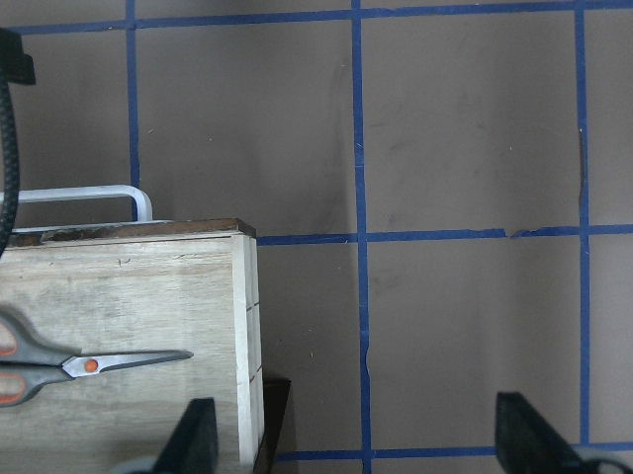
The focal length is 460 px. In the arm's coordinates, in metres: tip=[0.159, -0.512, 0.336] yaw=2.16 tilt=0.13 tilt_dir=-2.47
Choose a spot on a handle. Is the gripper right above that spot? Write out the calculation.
Handle: at (21, 380)
Where the gripper would land: (336, 301)
Offset right in the image ≈ -0.259 m
Offset up in the image ≈ -0.045 m
Image right, in the arm's axes = (cos(yaw), sin(yaw)) = (cos(2.16), sin(2.16)) = (-0.556, 0.831)
Image up, in the arm's axes = (-sin(yaw), cos(yaw)) = (-0.831, -0.556)
Move = offset right × image right + offset up × image up = -0.259 × (-0.556, 0.831) + (-0.045) × (-0.831, -0.556) = (0.181, -0.190) m
Goal = tip + move = (0.159, -0.512) + (0.181, -0.190) = (0.340, -0.702) m
Distance to move = √(0.181² + (-0.190)²) = 0.262 m
Lined up (within 0.02 m)? 0.262 ≥ 0.02, so no
